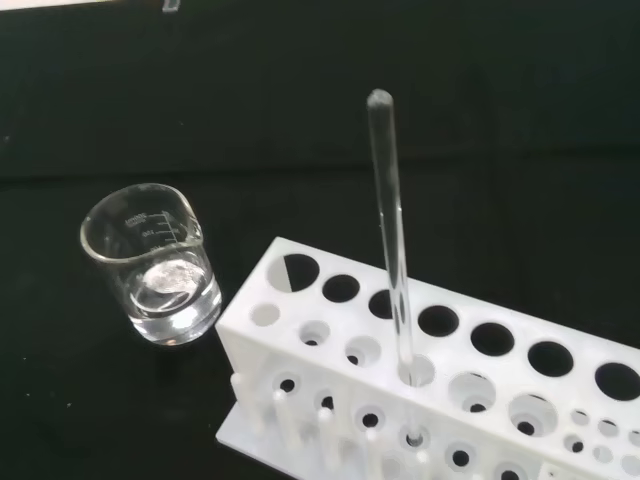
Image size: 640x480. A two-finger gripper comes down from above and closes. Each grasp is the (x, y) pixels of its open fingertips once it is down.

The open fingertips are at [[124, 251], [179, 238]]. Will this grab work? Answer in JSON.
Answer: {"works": false, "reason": "too_narrow"}

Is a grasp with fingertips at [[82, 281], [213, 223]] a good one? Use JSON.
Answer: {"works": true}

